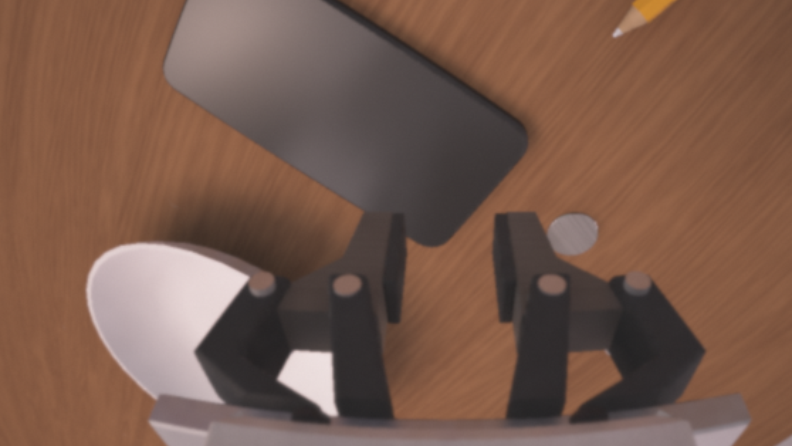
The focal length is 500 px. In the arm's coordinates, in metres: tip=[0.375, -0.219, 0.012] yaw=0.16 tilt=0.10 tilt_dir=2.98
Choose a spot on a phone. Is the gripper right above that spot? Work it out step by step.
Phone: pixel (338, 94)
Going straight down, the gripper lands at: (474, 73)
Offset right in the image ≈ -0.055 m
Offset up in the image ≈ -0.007 m
Image right, in the arm's axes = (cos(yaw), sin(yaw)) = (cos(0.16), sin(0.16)) = (0.987, 0.159)
Image up, in the arm's axes = (-sin(yaw), cos(yaw)) = (-0.159, 0.987)
Move = offset right × image right + offset up × image up = -0.055 × (0.987, 0.159) + (-0.007) × (-0.159, 0.987) = (-0.053, -0.016) m
Target = tip + move = (0.375, -0.219) + (-0.053, -0.016) = (0.322, -0.235) m
Length of the move = √((-0.053)² + (-0.016)²) = 0.055 m
Lined up (within 0.02 m)? 0.055 ≥ 0.02, so no
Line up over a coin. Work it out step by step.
Coin: pixel (572, 233)
Going straight down, the gripper lands at: (474, 73)
Offset right in the image ≈ 0.049 m
Offset up in the image ≈ -0.075 m
Image right, in the arm's axes = (cos(yaw), sin(yaw)) = (cos(0.16), sin(0.16)) = (0.987, 0.159)
Image up, in the arm's axes = (-sin(yaw), cos(yaw)) = (-0.159, 0.987)
Move = offset right × image right + offset up × image up = 0.049 × (0.987, 0.159) + (-0.075) × (-0.159, 0.987) = (0.060, -0.066) m
Target = tip + move = (0.375, -0.219) + (0.060, -0.066) = (0.435, -0.285) m
Length of the move = √(0.060² + (-0.066)²) = 0.089 m
Lined up before the move (within 0.02 m)? 0.089 ≥ 0.02, so no
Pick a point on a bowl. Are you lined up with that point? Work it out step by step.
Bowl: pixel (175, 314)
Going straight down, the gripper lands at: (474, 73)
Offset right in the image ≈ -0.194 m
Offset up in the image ≈ -0.160 m
Image right, in the arm's axes = (cos(yaw), sin(yaw)) = (cos(0.16), sin(0.16)) = (0.987, 0.159)
Image up, in the arm's axes = (-sin(yaw), cos(yaw)) = (-0.159, 0.987)
Move = offset right × image right + offset up × image up = -0.194 × (0.987, 0.159) + (-0.160) × (-0.159, 0.987) = (-0.166, -0.189) m
Target = tip + move = (0.375, -0.219) + (-0.166, -0.189) = (0.209, -0.408) m
Length of the move = √((-0.166)² + (-0.189)²) = 0.252 m
Lined up (within 0.02 m)? 0.252 ≥ 0.02, so no
